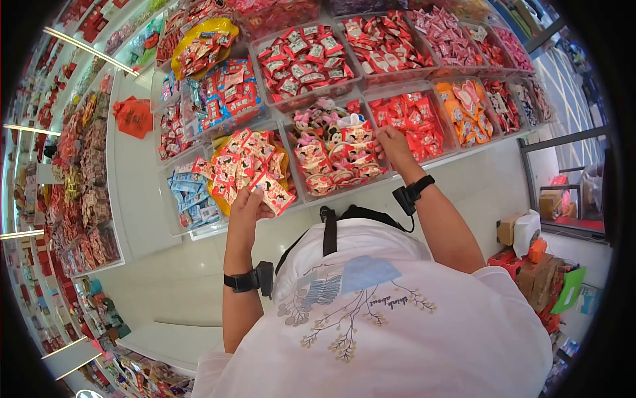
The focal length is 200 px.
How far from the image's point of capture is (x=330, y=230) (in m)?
0.404

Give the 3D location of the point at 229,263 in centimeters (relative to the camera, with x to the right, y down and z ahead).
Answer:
(-14.6, 12.6, 35.4)

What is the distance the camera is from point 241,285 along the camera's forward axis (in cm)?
35.1

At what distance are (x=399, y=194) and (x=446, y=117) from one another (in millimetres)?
324

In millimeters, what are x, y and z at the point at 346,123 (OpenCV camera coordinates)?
(112, -205, 533)

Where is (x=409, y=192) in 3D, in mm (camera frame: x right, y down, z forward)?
(224, -10, 402)

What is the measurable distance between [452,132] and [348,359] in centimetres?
63.5

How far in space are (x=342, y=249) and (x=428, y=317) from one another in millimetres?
225

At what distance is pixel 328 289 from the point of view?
225mm

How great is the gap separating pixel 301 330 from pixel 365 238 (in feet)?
0.765

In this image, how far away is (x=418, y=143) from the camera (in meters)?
0.576

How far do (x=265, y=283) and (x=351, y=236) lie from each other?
0.194 metres

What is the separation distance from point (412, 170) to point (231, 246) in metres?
0.398

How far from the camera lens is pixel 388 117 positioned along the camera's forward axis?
560 mm

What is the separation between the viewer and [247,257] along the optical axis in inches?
14.90

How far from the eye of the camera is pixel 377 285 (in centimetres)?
19.8

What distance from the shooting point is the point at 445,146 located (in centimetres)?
55.2

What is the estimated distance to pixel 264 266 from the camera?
14.89 inches
